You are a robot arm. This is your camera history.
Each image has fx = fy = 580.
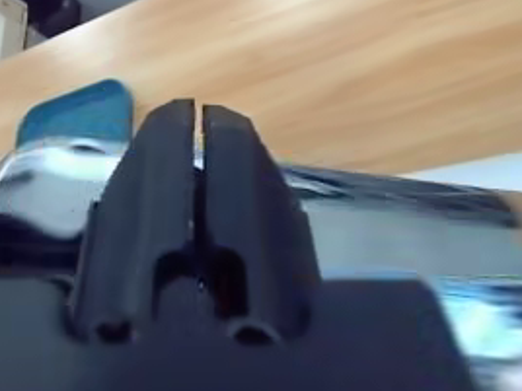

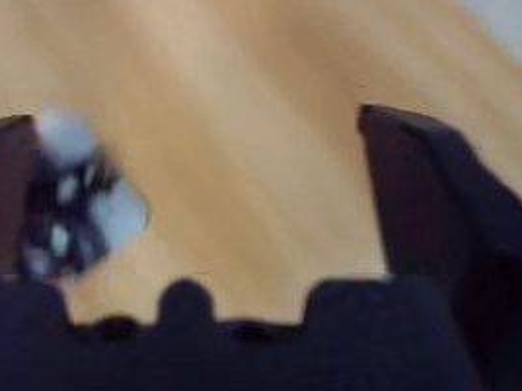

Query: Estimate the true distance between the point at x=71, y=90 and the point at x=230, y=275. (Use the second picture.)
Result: roughly 20 cm
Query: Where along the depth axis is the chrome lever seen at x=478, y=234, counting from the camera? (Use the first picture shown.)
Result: Estimated at 17 cm.
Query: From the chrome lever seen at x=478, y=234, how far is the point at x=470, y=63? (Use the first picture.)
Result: I get 28 cm.
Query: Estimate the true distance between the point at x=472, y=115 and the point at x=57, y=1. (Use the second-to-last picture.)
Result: Estimated: 167 cm.
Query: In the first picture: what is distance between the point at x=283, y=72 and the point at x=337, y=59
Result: My estimate is 5 cm.
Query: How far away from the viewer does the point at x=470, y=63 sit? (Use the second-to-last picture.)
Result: 42 cm from the camera.
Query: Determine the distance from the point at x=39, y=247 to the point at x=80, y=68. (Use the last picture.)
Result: Looks like 15 cm.
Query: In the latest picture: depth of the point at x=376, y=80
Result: Around 41 cm.
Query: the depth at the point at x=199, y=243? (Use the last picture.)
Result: Approximately 44 cm.
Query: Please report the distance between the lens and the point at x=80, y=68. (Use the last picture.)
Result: The point at x=80, y=68 sits about 46 cm away.
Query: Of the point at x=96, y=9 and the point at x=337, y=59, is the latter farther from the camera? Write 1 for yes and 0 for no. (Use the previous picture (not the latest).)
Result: 0
